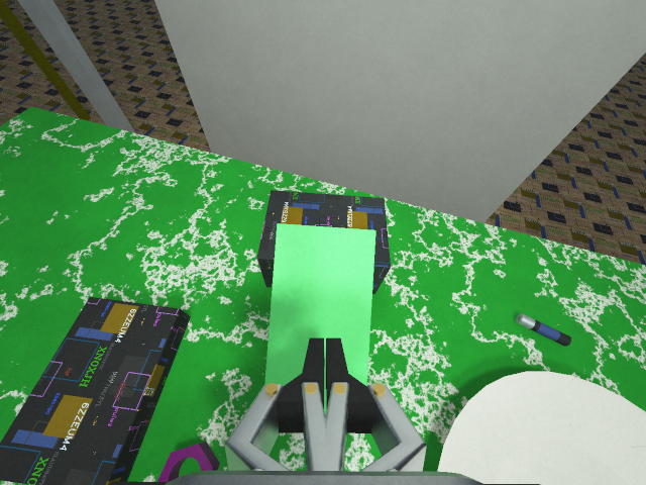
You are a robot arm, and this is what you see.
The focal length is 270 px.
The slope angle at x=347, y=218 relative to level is 0 deg.
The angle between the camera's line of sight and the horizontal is 58 deg.
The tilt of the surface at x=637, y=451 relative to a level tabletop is 27 deg.
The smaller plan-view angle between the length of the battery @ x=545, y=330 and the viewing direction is 65 deg.
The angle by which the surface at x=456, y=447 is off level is 27 deg.
